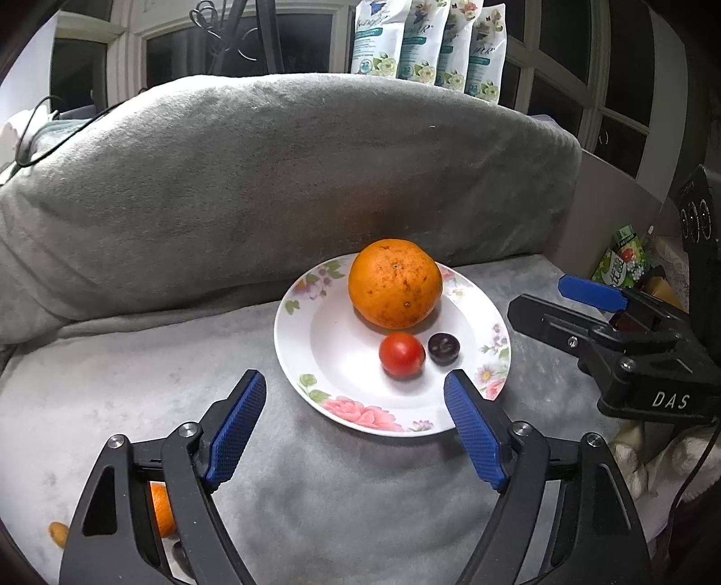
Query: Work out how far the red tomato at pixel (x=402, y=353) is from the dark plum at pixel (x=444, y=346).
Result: 4 cm
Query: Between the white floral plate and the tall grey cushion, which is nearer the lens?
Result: The tall grey cushion
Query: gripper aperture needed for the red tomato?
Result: 3 cm
